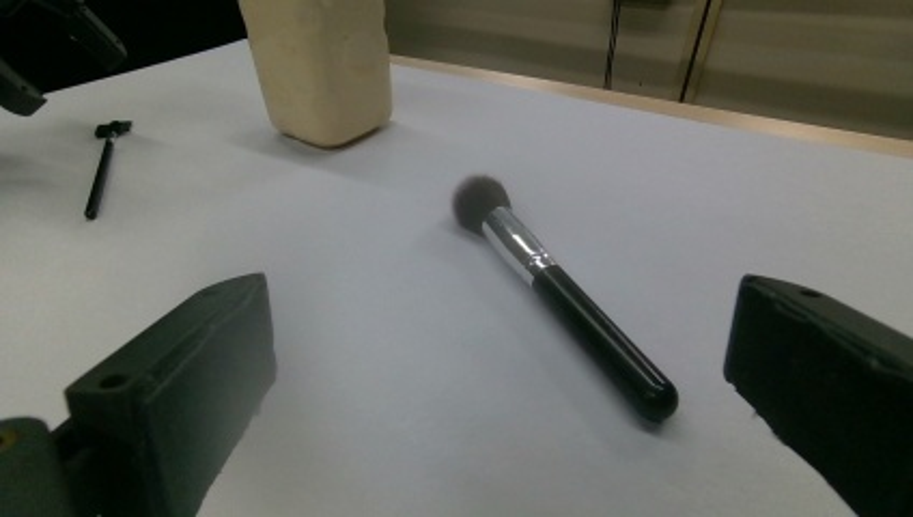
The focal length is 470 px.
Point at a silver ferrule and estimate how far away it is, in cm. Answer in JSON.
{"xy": [517, 246], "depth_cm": 23.2}
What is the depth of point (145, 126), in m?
0.405
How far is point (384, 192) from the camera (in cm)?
30.6
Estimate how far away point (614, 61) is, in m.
1.391
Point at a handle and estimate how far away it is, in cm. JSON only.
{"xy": [649, 390], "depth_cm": 16.6}
